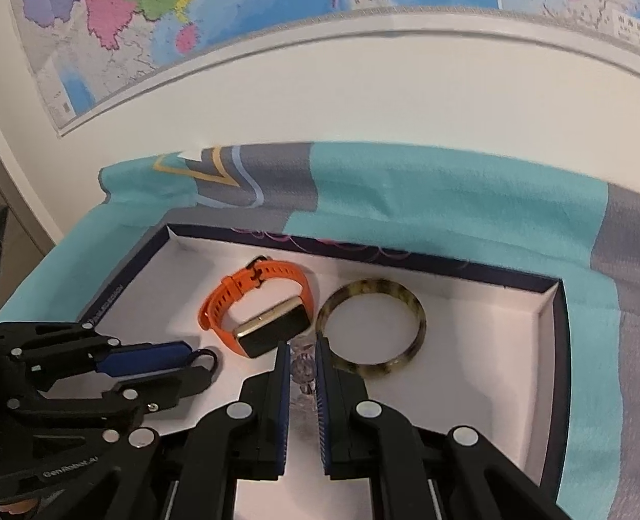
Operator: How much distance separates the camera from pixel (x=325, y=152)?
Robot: The depth of pixel (x=325, y=152) is 0.264 m.
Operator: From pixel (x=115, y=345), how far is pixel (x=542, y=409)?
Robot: The real-world distance between pixel (x=115, y=345) and pixel (x=542, y=409) is approximately 0.225 m.
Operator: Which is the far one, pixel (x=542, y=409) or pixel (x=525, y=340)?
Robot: From the camera's viewpoint, the farther of pixel (x=542, y=409) and pixel (x=525, y=340) is pixel (x=525, y=340).
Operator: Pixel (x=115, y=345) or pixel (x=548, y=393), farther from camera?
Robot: Comparing how far pixel (x=115, y=345) and pixel (x=548, y=393) are from the camera, the farther is pixel (x=115, y=345).
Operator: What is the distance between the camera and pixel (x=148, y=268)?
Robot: The camera is separated from pixel (x=148, y=268) by 0.239 m.
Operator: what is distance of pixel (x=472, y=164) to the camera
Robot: The range from the camera to pixel (x=472, y=164) is 0.211 m.
